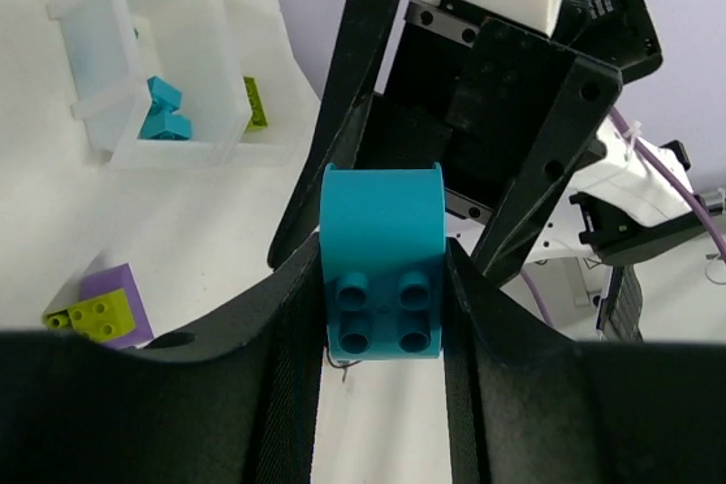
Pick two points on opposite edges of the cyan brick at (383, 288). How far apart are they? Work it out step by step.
True span ≈ 5.0 cm
Edge pixels: (382, 169), (384, 359)
Span in pixels = √((384 − 382)² + (359 − 169)²) = 190 px
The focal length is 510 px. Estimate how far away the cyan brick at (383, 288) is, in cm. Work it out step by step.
Distance from the camera = focal length × true span / span in pixels = 510 × 5.0 / 190 = 13.4 cm
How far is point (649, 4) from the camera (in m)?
0.676
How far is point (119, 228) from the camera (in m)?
0.423
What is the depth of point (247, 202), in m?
0.581
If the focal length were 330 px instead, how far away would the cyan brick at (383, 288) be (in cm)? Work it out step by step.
Distance from the camera = focal length × true span / span in pixels = 330 × 5.0 / 190 = 8.7 cm
